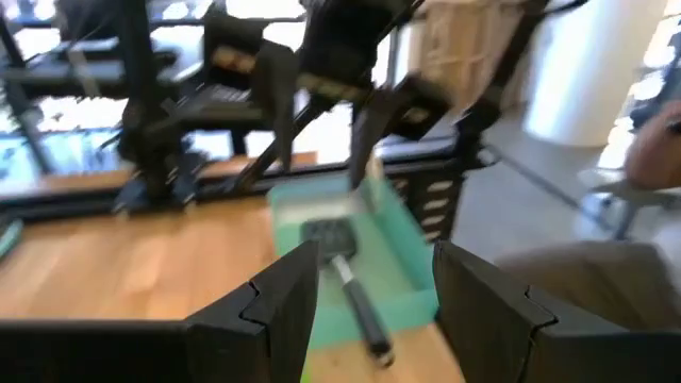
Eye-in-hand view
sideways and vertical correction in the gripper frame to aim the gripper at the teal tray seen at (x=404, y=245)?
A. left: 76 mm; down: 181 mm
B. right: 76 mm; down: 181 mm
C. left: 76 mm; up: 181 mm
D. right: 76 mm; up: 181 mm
B.
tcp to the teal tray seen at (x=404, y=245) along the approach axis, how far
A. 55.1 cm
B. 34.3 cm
B.
